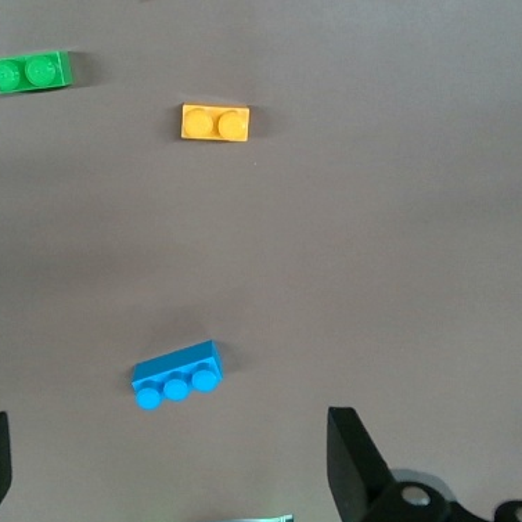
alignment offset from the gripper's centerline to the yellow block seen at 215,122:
right 1.9cm; up 12.0cm
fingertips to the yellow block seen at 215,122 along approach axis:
35.1cm
